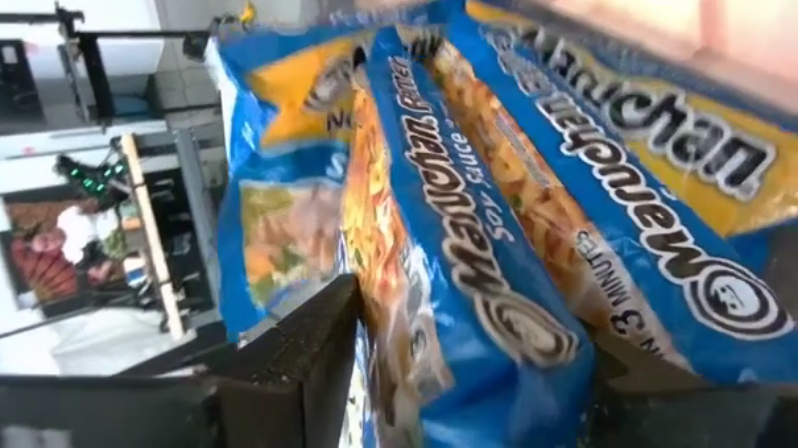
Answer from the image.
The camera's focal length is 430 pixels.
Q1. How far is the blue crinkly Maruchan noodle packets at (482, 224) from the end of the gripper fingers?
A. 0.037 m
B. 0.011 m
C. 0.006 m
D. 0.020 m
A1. A.

